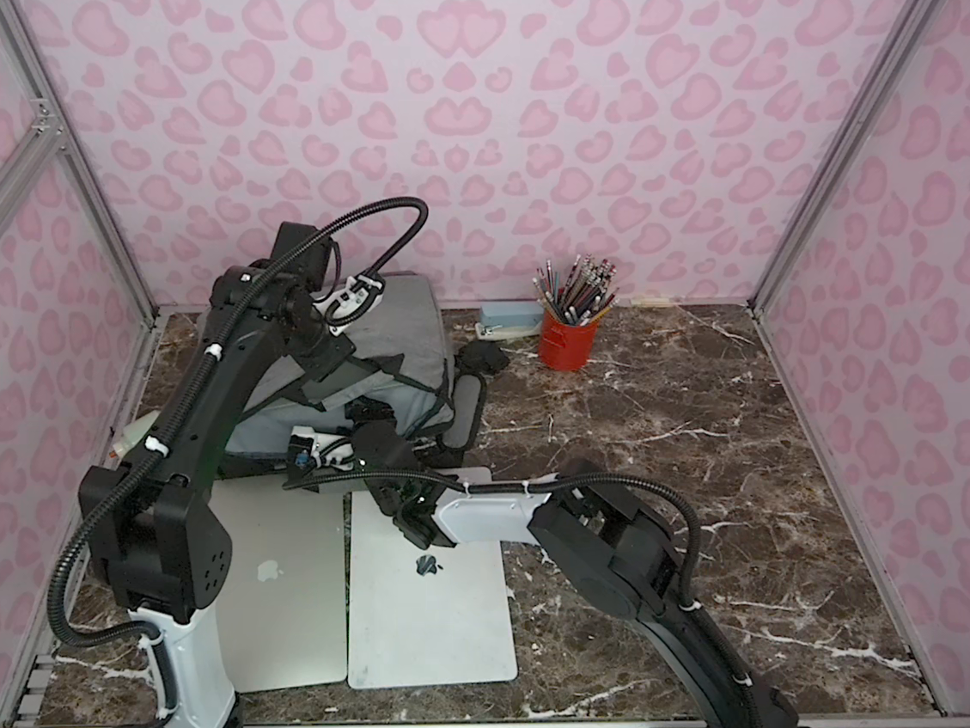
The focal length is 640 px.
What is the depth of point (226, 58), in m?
0.919
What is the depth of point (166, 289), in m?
1.243
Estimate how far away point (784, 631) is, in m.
0.852
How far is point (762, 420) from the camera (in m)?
1.063
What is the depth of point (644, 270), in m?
1.213
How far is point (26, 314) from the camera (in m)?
0.918
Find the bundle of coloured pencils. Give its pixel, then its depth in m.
(588, 290), 1.042 m
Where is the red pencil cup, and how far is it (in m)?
(561, 345), 1.083 m
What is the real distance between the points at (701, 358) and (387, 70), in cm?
72.6
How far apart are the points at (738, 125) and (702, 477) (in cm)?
54.7
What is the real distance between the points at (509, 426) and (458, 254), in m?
0.339
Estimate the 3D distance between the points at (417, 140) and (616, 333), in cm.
50.6
